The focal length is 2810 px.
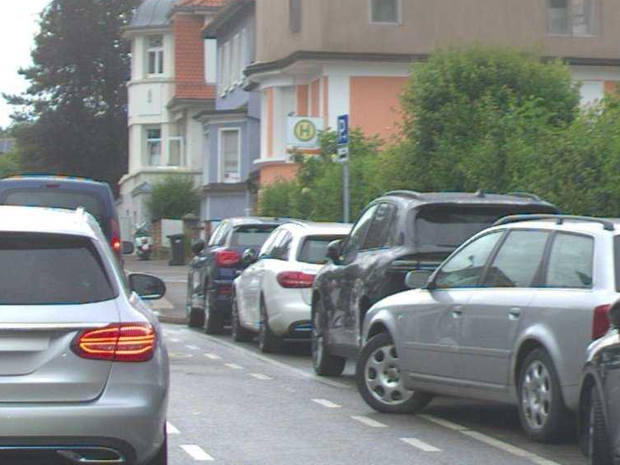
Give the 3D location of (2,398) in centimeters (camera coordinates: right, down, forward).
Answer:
(-134, 72, 1229)

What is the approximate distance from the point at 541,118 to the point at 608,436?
18692mm

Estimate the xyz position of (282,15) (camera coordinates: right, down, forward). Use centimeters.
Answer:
(-77, -604, 7861)

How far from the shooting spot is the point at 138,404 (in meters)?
12.4

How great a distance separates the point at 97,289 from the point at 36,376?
468 mm

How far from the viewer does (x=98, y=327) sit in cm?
1241

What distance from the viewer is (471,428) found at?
17910mm

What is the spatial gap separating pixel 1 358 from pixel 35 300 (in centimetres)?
29

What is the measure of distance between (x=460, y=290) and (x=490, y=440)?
296 cm

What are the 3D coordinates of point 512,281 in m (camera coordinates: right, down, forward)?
(1.38, 0.33, 19.15)

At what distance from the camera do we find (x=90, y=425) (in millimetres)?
12352

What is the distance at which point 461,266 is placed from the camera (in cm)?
2006

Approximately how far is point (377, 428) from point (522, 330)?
4.52ft

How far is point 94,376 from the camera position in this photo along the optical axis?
489 inches

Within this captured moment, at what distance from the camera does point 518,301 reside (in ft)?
61.9

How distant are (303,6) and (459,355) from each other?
2332 inches

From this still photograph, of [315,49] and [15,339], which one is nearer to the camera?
[15,339]

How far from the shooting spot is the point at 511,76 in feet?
131

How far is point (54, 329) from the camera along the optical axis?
12.4 metres
